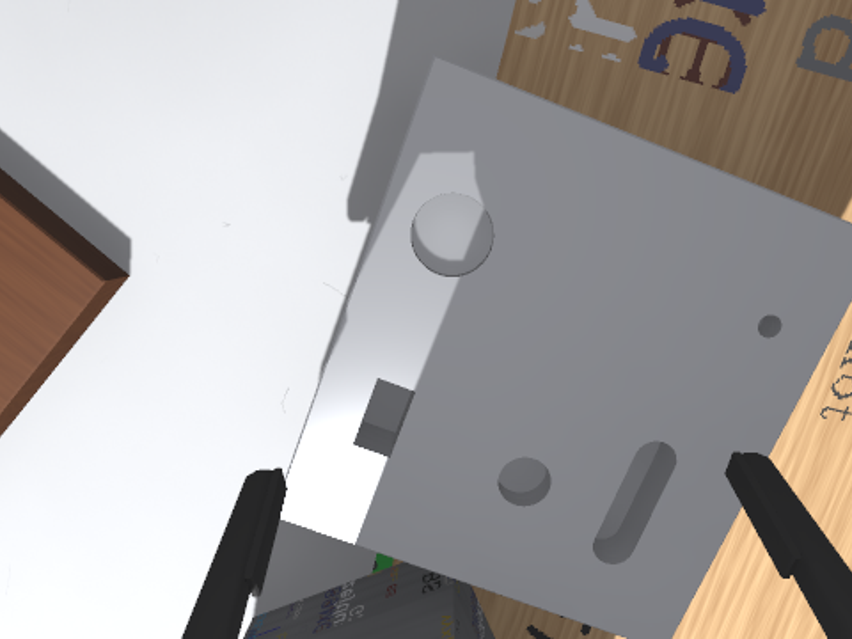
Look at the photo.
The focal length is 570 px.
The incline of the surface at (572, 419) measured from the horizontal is 0 deg.
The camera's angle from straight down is 12 deg.
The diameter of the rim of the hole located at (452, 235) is 1.6 cm.
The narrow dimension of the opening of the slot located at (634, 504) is 0.9 cm.
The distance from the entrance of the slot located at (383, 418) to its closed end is 1.3 cm.
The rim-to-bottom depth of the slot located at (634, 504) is 0.9 cm.
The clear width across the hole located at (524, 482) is 1.1 cm.
